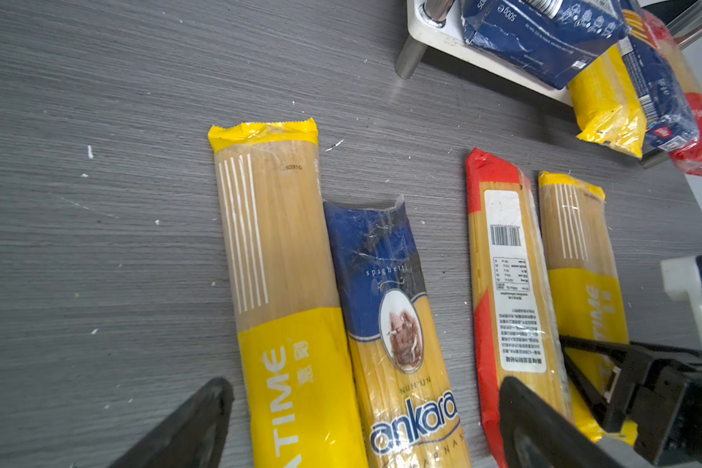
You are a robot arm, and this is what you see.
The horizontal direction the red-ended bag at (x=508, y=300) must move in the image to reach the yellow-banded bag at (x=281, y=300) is left.
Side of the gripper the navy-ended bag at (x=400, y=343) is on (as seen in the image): right
